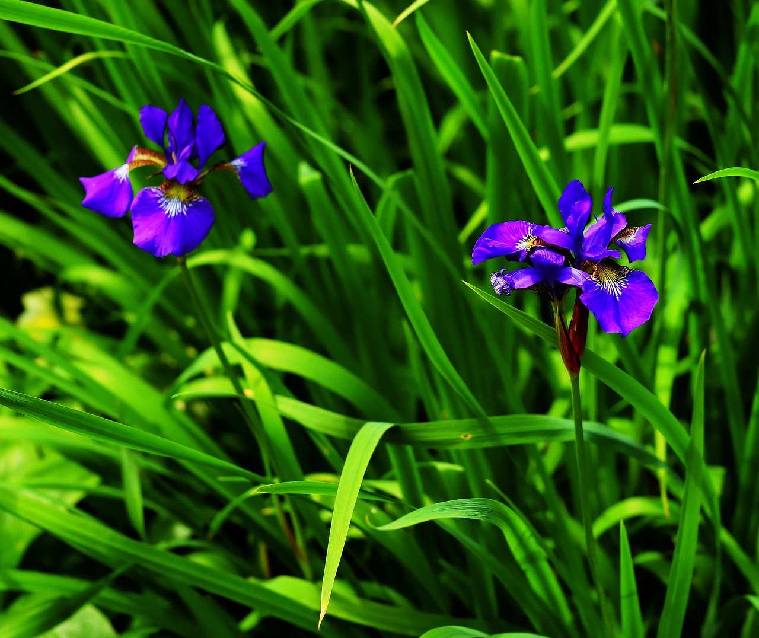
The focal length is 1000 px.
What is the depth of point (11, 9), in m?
0.394
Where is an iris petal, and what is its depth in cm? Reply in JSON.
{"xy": [170, 222], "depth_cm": 43.2}
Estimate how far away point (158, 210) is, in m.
0.438
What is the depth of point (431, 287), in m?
0.546
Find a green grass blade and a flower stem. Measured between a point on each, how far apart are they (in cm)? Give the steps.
Green grass blade: pixel (686, 523), depth ≈ 43.0 cm
Flower stem: pixel (586, 495), depth ≈ 40.0 cm
Gap in the image plane ≈ 5.2 cm
Depth gap = 43.0 - 40.0 = 3.0 cm
Total distance = √(gap in the image plane² + depth gap²) = √(5.2² + 3.0²) = 6.0 cm
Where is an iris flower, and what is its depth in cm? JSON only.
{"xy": [577, 263], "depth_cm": 38.8}
